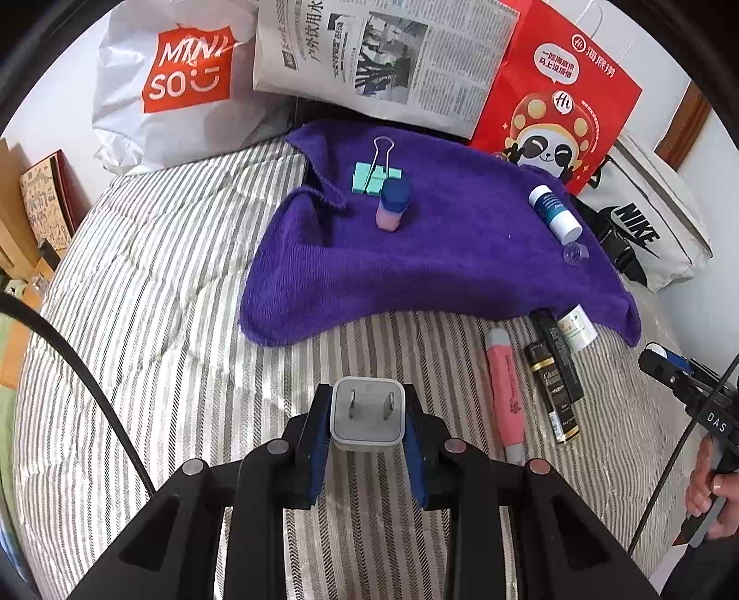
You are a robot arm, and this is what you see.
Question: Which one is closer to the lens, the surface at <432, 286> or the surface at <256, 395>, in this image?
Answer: surface at <256, 395>

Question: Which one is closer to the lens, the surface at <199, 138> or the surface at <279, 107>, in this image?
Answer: surface at <199, 138>

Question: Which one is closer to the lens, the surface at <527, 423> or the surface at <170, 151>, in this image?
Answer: surface at <527, 423>

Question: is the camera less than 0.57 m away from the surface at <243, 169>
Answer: Yep.

